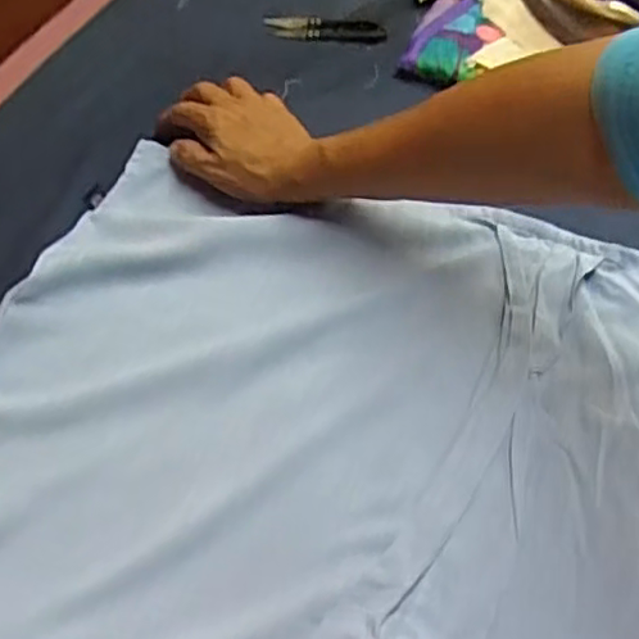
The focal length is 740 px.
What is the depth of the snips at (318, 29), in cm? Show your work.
Edges: (264, 26), (387, 33)
True size ≈ 10.3 cm
Size in pixels = √((387 - 264)² + (33 - 26)²) = 123 px
Distance from the camera = focal length × true size / size in pixels = 740 × 10.3 / 123 = 62.0 cm
